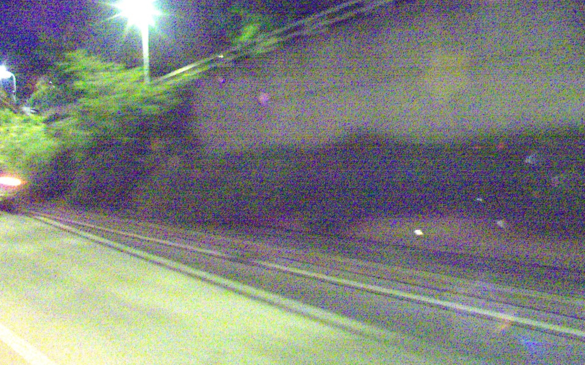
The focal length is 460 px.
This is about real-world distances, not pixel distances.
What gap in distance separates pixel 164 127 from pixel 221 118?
5.41ft

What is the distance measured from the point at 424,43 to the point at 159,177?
6335mm

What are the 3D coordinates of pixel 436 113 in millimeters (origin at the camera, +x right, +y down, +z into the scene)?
(2224, -1036, 7075)

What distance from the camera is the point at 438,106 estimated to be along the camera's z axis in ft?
23.0

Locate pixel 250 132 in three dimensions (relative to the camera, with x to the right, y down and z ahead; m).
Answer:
(-0.91, -1.07, 10.16)

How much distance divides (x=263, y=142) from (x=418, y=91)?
3.75 metres

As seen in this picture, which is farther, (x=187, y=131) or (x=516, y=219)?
(x=187, y=131)

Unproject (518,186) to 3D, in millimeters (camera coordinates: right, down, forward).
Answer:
(2587, 42, 5269)

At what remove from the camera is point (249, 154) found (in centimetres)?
916

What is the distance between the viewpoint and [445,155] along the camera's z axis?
6019 millimetres

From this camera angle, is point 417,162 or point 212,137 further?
point 212,137

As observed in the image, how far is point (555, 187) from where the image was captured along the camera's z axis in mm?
4839

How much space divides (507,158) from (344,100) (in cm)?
338

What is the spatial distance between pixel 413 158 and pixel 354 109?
2.08m

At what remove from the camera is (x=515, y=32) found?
613 centimetres

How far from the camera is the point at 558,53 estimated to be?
5.77 meters

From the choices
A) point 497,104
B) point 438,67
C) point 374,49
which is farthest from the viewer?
point 374,49

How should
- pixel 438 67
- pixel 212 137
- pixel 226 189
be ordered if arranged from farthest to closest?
pixel 212 137, pixel 226 189, pixel 438 67

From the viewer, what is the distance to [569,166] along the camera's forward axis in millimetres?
4812

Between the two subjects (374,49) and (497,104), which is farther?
(374,49)

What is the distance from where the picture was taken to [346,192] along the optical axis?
6.79m

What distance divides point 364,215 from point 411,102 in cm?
208

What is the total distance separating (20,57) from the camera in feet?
220
